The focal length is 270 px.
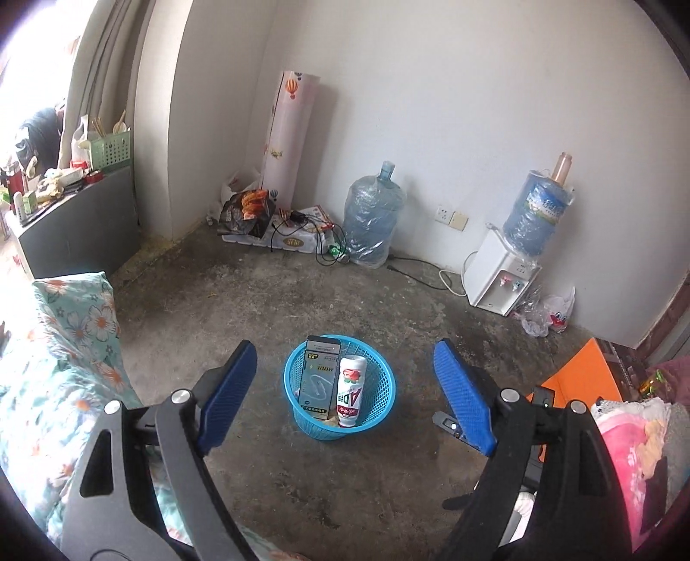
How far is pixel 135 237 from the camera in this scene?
906 millimetres

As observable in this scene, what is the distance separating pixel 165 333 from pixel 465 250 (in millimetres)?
1490

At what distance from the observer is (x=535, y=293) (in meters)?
1.256

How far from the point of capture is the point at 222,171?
122.4 centimetres

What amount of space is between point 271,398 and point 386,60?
57.42 inches

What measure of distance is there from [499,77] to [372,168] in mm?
851

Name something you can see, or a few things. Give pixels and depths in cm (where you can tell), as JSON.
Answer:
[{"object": "bare concrete floor", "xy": [345, 483], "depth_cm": 52.7}, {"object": "strawberry label", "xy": [350, 397], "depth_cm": 52.7}, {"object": "tall white-and-grey cardboard box", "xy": [320, 379], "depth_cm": 59.1}, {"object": "round blue plastic mesh basket", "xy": [380, 397]}]

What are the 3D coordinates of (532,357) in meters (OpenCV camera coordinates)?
(0.956, 0.423, 1.074)

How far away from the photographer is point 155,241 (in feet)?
3.357

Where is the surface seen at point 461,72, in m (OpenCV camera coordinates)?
(0.546, -0.965, 0.902)

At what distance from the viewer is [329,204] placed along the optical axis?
143.1 cm

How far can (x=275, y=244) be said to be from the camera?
1.198 meters

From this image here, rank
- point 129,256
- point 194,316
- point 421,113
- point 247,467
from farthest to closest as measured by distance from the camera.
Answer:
point 421,113 → point 129,256 → point 194,316 → point 247,467

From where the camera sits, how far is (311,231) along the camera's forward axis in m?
1.230

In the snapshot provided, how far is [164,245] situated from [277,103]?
0.833 metres

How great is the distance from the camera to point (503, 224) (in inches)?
49.77

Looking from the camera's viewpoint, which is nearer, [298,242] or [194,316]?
[194,316]

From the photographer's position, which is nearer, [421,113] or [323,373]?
[323,373]
